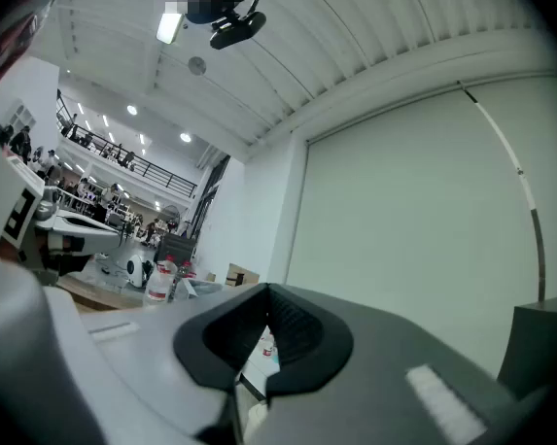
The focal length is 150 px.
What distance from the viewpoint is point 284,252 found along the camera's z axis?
1.269 m

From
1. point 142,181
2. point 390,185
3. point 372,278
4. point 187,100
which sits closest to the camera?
point 372,278

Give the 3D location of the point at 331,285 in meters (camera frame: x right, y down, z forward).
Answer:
(0.366, 0.428, 0.943)

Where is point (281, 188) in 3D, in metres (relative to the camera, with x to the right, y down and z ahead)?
(0.031, -0.338, 1.410)

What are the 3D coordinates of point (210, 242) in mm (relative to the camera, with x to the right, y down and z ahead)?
(-1182, 359, 2395)

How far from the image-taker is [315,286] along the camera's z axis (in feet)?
3.376

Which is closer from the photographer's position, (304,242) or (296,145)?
(304,242)

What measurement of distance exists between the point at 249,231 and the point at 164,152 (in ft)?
22.743

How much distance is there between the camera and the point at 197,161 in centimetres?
614.1

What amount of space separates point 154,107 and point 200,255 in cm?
264.5

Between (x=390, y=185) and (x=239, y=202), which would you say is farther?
(x=239, y=202)

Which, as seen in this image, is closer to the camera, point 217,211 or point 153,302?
point 153,302

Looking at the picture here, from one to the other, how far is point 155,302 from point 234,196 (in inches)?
70.79

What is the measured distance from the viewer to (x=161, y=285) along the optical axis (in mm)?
1285

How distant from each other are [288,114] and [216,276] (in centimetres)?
234.3

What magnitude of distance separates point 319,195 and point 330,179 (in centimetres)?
18.2

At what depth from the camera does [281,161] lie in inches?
62.62

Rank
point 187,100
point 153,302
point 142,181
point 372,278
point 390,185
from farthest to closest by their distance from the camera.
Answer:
point 142,181
point 187,100
point 153,302
point 390,185
point 372,278

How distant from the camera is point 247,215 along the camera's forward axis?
1.734m

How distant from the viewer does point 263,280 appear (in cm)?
113.8

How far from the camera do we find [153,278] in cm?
127.5

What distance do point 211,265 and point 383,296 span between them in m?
2.103

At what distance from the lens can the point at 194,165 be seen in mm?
6151
